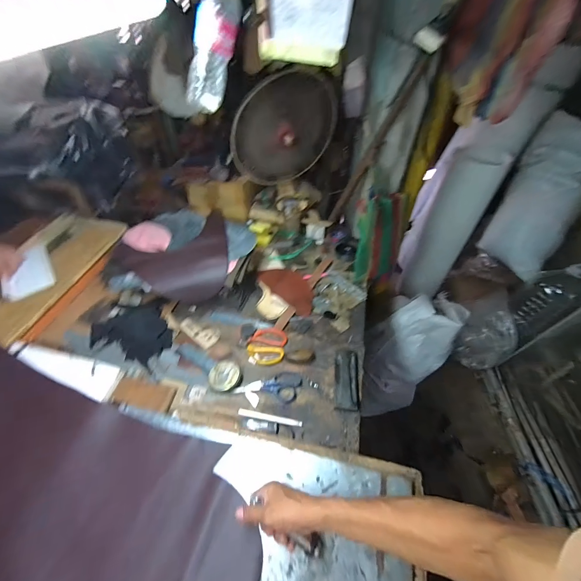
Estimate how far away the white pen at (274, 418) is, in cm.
63.5
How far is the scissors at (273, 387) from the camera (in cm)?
67.9
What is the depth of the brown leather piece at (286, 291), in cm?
92.6
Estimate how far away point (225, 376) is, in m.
0.681
